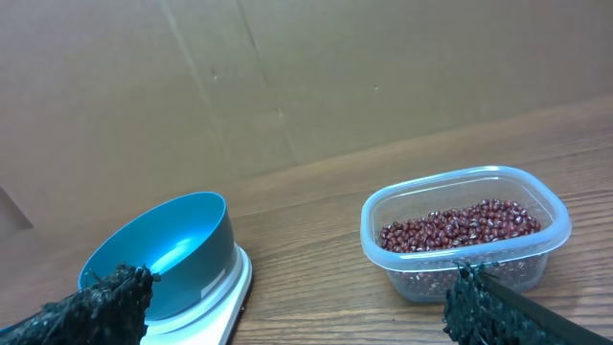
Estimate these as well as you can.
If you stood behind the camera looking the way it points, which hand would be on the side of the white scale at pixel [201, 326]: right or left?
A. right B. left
B. left
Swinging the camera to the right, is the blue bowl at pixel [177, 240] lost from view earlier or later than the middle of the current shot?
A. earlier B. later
A. earlier
